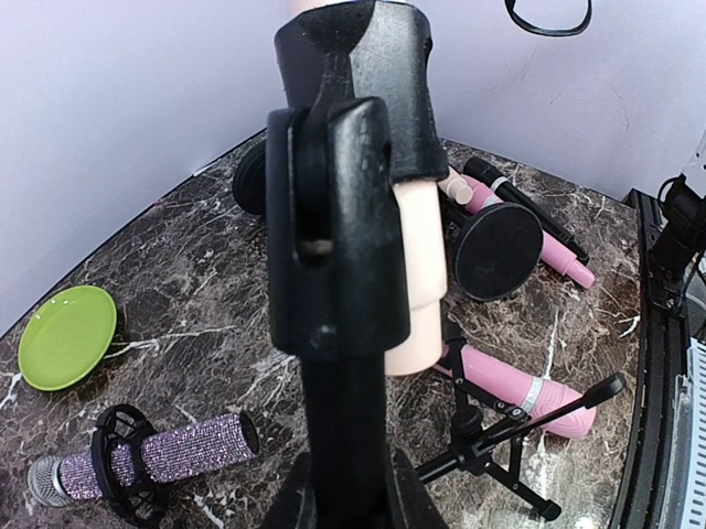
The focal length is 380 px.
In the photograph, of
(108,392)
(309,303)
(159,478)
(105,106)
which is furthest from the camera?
(105,106)

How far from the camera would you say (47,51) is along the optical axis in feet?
1.056

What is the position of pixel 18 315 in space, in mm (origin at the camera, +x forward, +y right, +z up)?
(404, -473, -72)

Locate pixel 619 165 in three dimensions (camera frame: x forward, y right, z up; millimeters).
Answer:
(563, 517, 188)

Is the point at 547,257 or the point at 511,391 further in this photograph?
the point at 547,257

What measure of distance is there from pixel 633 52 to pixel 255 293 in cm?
69.4

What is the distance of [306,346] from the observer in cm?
5.8

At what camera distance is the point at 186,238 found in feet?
1.612

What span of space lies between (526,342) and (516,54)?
51.0cm

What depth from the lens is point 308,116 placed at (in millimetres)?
59

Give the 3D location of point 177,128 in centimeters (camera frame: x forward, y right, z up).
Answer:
(56.5, -28.0, 23.1)

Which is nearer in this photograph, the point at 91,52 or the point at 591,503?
the point at 591,503

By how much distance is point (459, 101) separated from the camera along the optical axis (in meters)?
0.680

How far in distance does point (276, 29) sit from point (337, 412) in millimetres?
790

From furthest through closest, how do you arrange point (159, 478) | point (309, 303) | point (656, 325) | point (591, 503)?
point (656, 325) > point (591, 503) > point (159, 478) > point (309, 303)

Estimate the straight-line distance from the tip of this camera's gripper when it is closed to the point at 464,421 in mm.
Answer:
156

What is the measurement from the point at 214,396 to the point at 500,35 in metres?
0.702

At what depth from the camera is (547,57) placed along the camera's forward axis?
1.725ft

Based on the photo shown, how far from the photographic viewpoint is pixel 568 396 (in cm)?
27.4

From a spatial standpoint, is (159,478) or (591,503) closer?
(159,478)

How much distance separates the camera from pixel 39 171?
381 mm

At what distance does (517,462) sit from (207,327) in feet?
1.068

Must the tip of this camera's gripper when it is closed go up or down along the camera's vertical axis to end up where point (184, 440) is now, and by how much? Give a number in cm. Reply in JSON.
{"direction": "down", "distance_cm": 6.7}

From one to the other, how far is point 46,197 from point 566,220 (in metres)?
0.752

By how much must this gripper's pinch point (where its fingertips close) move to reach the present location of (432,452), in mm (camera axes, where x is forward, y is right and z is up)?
(200, 74, -106)

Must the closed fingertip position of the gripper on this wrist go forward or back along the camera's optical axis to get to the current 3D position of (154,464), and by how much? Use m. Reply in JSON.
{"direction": "forward", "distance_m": 0.120}

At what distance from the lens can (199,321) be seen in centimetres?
39.4
